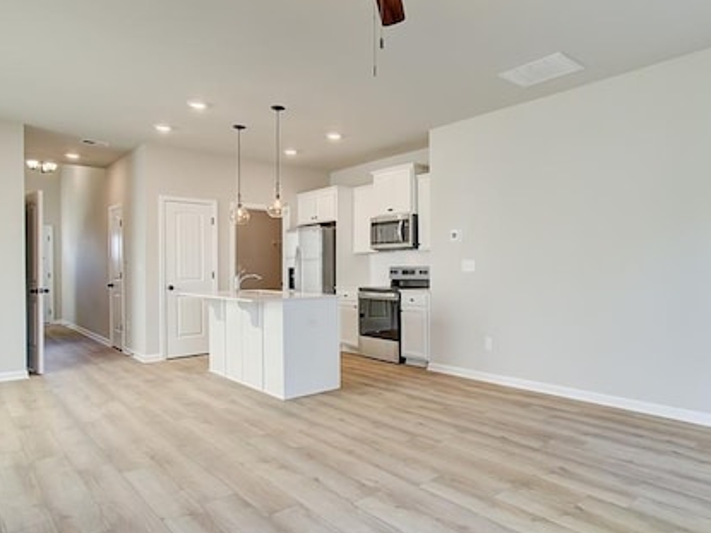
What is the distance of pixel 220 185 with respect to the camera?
22.9 feet

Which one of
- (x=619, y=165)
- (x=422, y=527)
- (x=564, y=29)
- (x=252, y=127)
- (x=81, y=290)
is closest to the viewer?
(x=422, y=527)

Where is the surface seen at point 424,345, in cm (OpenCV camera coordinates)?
(83, 93, 551)

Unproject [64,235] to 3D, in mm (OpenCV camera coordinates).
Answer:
(-6305, -667, 11204)

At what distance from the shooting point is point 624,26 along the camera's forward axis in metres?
3.00

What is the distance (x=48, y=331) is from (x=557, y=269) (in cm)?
957

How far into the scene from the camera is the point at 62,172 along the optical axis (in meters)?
11.3

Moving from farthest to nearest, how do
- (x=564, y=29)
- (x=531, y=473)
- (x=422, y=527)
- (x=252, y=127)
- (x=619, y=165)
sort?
(x=252, y=127) > (x=619, y=165) > (x=564, y=29) > (x=531, y=473) > (x=422, y=527)

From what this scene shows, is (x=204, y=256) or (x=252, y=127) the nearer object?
(x=252, y=127)

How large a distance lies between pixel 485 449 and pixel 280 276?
21.7ft

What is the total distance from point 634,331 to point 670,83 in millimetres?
1977

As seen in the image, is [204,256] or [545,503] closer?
[545,503]

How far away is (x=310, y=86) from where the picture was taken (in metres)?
4.25

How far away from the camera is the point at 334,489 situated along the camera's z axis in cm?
254

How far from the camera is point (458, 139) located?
5145 mm

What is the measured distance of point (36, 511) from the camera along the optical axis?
97.7 inches

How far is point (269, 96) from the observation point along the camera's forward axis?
4528 millimetres

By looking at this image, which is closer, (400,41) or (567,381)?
(400,41)

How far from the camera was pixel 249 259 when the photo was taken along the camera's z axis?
28.1 feet

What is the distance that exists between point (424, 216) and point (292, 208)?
2.68 meters

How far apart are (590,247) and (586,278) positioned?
0.27 meters

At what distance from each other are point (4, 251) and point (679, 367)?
21.6 ft

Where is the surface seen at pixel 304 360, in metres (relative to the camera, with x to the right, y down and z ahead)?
(-0.45, 0.87, 4.44)
